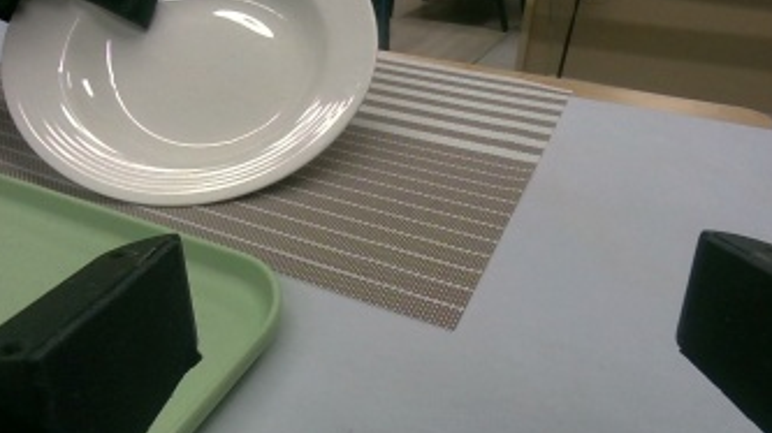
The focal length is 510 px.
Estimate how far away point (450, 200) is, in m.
0.273
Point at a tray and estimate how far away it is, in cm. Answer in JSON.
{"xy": [5, 235], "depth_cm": 23.3}
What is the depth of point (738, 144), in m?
0.335
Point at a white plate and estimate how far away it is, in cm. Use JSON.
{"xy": [177, 114], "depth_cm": 29.2}
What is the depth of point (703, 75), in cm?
134.2
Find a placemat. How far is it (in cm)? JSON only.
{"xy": [379, 225], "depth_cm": 25.4}
